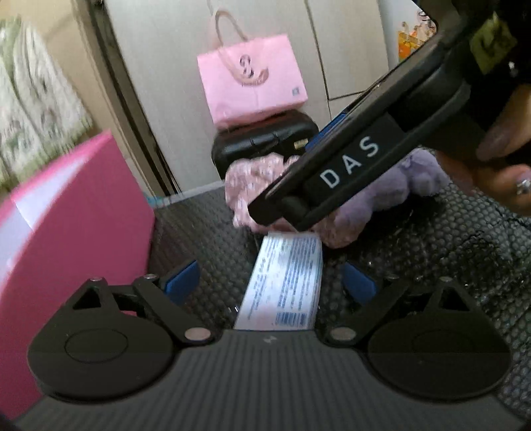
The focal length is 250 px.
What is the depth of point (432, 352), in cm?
4.3
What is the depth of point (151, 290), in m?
0.087
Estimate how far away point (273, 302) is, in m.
0.131
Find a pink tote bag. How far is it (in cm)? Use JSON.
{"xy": [251, 80], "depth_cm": 71.3}
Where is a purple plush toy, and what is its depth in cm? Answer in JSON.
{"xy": [417, 174], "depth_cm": 16.9}
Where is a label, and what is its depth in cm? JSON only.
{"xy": [281, 298], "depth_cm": 13.2}
